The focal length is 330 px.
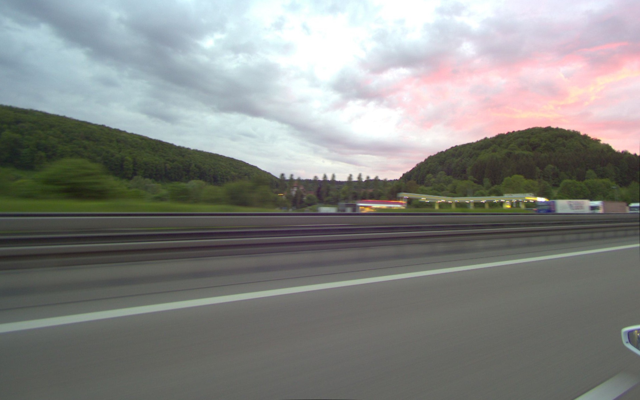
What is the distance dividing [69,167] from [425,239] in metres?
49.2

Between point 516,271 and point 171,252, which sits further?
point 516,271

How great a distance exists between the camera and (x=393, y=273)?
682 cm

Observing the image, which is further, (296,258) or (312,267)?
(296,258)

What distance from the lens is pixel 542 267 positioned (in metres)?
8.04

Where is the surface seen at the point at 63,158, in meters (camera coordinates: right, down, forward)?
(-33.92, -5.49, 43.02)

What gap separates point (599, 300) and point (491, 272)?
6.86 feet

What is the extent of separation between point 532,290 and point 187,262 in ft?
22.9

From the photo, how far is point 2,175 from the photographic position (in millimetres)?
56493

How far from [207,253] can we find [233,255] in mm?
689

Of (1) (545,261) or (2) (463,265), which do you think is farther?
(1) (545,261)

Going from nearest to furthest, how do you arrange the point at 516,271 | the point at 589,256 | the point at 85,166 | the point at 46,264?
1. the point at 46,264
2. the point at 516,271
3. the point at 589,256
4. the point at 85,166

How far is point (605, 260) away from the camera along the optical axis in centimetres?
922

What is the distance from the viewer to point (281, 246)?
6.76m

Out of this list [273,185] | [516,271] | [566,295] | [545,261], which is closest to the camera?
[566,295]

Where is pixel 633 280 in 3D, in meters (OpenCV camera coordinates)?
(6.53, 1.58, 6.89)

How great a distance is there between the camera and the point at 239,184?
68.0 m

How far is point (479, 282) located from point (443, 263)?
187cm

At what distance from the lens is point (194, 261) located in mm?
7649

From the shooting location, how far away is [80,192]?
140ft

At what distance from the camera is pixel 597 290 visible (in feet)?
19.6

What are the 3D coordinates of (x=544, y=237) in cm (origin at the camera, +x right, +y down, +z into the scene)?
(1010, 155, 1495)

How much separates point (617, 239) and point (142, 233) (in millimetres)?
19336
